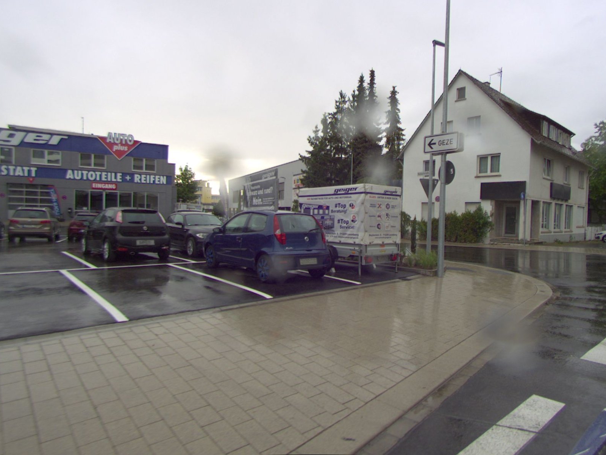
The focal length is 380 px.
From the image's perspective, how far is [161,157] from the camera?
43214 mm

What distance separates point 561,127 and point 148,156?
131 ft

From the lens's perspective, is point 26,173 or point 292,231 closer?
point 292,231

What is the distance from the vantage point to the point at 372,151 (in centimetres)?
3547

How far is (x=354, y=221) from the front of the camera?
9120 millimetres

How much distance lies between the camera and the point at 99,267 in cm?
884

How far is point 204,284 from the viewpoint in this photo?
7262mm

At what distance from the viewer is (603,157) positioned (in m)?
35.9

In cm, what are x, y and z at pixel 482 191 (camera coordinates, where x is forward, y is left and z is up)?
(2562, -1244, 237)

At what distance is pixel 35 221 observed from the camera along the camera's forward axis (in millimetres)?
18029

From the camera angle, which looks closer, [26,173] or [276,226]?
[276,226]

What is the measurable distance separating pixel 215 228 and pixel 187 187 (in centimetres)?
5576

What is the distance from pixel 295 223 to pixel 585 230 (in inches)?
1319

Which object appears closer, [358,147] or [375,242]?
[375,242]

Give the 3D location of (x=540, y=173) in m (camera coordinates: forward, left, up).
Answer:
(24.14, -15.54, 3.42)

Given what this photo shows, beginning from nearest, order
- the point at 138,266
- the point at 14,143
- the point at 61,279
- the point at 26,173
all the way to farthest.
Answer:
the point at 61,279, the point at 138,266, the point at 26,173, the point at 14,143

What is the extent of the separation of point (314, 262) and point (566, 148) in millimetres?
27044

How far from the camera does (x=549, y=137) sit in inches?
1003

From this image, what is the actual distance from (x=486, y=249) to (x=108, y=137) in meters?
38.2

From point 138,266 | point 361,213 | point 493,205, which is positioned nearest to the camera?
point 361,213

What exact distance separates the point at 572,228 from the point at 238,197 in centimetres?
2839

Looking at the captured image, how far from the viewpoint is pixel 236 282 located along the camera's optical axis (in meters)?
7.52

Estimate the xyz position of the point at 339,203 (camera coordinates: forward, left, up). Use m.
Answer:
(9.50, -0.94, 0.60)
